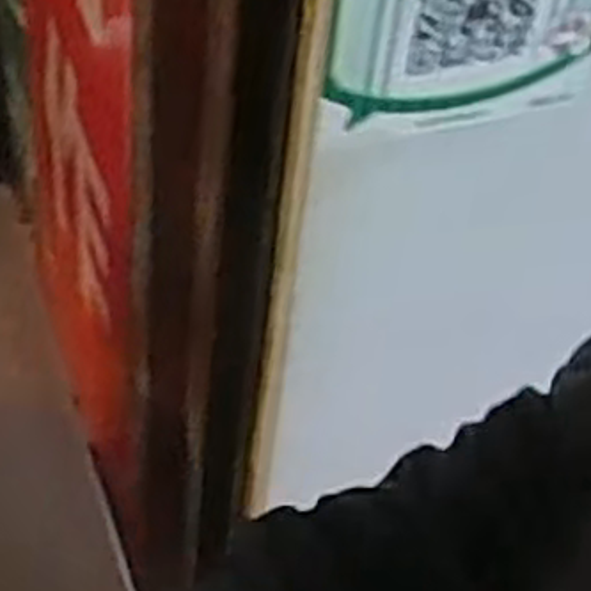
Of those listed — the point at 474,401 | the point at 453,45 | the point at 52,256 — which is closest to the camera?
the point at 453,45

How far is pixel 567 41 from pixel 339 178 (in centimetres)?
14.2

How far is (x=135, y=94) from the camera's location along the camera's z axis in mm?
701

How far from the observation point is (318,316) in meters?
0.745

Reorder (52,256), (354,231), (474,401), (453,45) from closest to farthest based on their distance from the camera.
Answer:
(453,45), (354,231), (474,401), (52,256)

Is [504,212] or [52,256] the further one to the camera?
[52,256]

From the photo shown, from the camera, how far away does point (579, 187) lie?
742 mm

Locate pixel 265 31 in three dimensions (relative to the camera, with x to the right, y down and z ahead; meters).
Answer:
(-0.017, -0.146, 0.681)

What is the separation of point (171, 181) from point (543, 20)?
0.791 feet

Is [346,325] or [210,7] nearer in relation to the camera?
[210,7]

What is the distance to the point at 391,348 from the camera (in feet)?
2.521

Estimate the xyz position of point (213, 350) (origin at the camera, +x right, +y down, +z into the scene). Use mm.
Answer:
(-57, 38, 862)

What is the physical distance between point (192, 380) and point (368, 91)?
293mm

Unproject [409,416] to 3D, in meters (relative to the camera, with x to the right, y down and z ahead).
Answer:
(0.071, 0.076, 0.792)

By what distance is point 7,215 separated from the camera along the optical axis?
76.2cm

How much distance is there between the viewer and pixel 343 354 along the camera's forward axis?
763mm

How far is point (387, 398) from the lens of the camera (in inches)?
30.83

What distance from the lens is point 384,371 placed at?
775 mm

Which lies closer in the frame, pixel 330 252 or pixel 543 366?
pixel 330 252

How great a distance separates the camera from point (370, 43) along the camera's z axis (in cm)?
62.8

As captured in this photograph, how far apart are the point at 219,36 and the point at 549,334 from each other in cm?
28.3

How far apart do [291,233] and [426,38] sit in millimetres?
141

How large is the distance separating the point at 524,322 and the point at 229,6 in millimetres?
275
